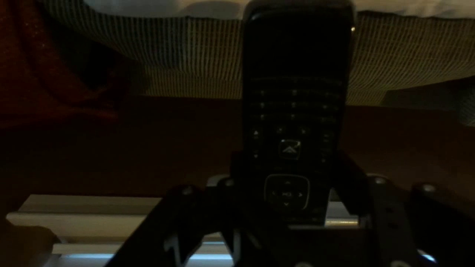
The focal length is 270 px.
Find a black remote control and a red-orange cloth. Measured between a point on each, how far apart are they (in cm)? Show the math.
Black remote control: at (297, 32), depth ≈ 12.1 cm
Red-orange cloth: at (45, 95), depth ≈ 26.2 cm
Offset across the image ≈ 21.2 cm
Depth offset = 26.2 - 12.1 = 14.1 cm
Total distance = √(offset across the image² + depth offset²) = √(21.2² + 14.1²) = 25.5 cm
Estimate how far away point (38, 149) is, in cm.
50.1
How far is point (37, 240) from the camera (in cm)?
47.0
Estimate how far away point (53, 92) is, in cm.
26.5
